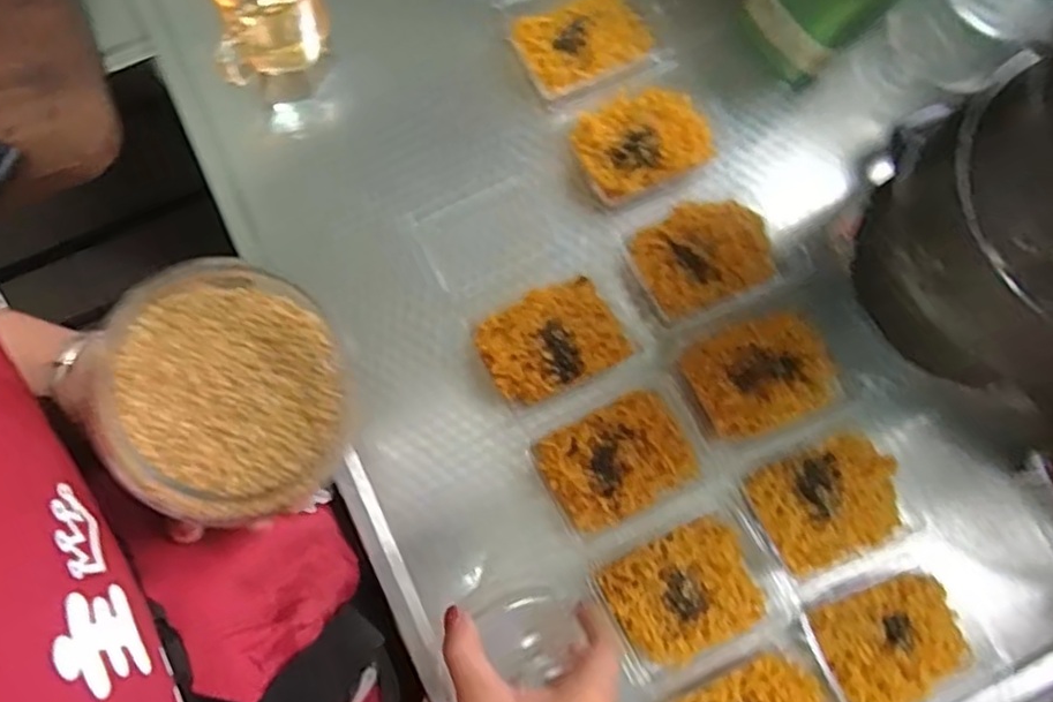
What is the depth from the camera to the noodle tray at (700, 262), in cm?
53.6
